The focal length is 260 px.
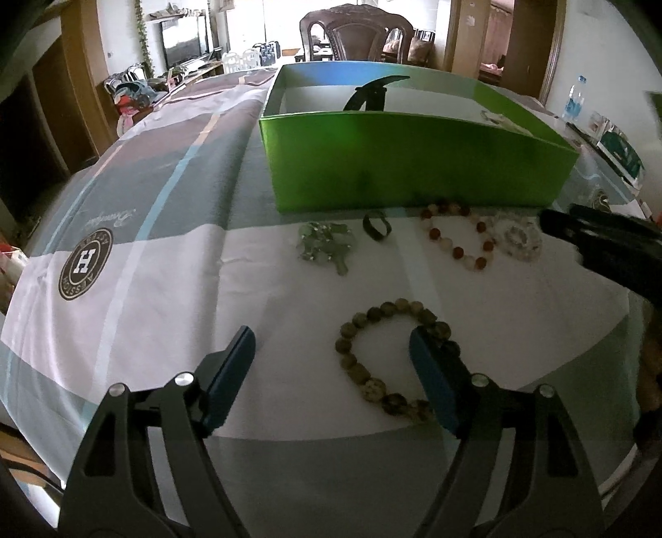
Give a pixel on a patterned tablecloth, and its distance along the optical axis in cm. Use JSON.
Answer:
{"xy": [124, 248], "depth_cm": 15.9}

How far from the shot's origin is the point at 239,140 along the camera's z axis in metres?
0.243

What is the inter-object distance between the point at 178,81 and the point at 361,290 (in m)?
3.935

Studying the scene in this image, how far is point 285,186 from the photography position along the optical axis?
0.155m

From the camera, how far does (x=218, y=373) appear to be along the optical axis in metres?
0.077

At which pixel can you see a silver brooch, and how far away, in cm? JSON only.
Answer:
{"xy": [327, 246], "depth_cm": 15.3}

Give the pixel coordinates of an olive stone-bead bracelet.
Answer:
(393, 356)

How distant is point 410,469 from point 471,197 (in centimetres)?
18.8

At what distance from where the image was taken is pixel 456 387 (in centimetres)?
6.8

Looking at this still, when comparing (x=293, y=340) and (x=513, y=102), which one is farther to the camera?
(x=513, y=102)

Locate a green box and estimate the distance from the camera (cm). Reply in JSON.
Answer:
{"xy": [414, 162], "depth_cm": 14.8}

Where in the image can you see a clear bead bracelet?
(517,242)

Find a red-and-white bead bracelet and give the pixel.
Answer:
(455, 236)

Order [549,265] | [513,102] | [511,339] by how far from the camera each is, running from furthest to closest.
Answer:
[513,102] → [549,265] → [511,339]

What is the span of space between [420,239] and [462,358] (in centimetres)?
8.2

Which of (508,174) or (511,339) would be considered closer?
(511,339)

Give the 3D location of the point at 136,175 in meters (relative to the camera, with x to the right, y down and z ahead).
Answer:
(-0.236, -0.105, 0.228)

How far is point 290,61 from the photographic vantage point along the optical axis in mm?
3673

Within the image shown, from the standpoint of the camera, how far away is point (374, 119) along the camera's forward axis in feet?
0.400

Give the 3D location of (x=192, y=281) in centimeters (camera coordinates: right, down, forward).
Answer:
(-8.6, 1.2, 14.1)

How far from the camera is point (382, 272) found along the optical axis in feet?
0.482

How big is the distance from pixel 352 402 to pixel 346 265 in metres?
0.077

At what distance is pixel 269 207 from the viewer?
0.181 m
